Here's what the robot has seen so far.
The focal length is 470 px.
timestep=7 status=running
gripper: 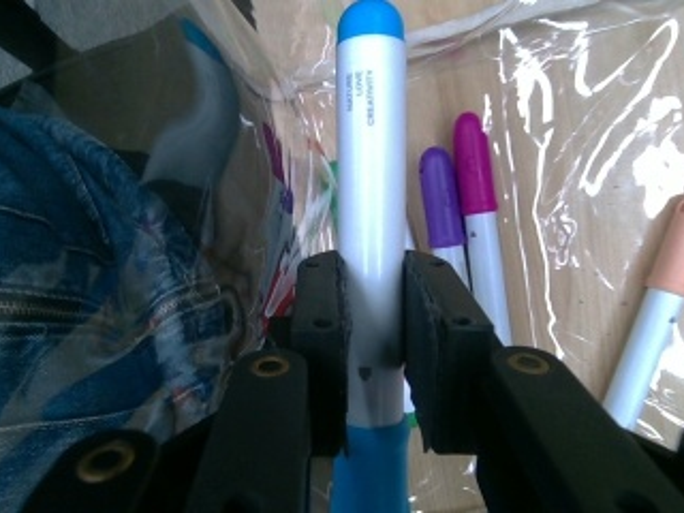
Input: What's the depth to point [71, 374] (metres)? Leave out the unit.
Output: 0.224
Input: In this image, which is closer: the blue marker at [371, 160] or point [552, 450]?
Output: point [552, 450]
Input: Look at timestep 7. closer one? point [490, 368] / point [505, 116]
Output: point [490, 368]
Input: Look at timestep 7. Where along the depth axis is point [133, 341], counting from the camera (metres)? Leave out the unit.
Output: 0.263
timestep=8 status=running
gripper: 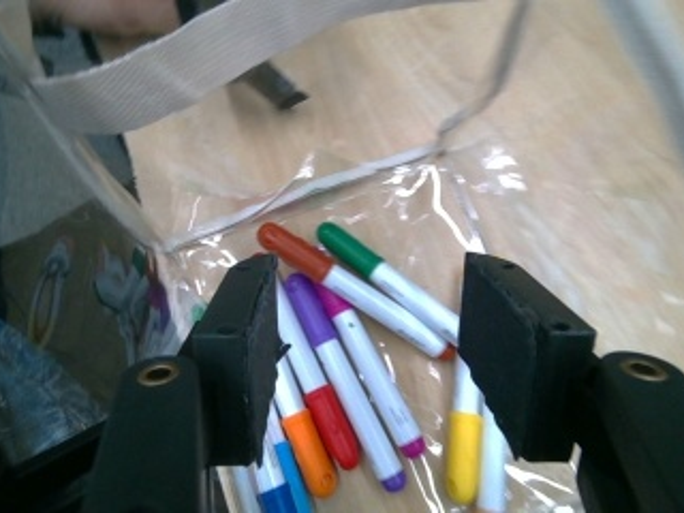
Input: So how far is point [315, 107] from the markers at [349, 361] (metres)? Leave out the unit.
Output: 0.183
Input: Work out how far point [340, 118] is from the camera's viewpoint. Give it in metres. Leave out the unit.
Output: 0.334
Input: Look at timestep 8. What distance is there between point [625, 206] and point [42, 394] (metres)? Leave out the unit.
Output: 0.409
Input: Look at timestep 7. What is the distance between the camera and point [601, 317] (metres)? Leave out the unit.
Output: 0.226
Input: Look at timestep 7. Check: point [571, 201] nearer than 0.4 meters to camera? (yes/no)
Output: Yes.
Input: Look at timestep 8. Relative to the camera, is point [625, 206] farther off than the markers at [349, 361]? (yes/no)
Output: Yes.
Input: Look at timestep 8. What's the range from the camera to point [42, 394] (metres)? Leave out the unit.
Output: 0.296
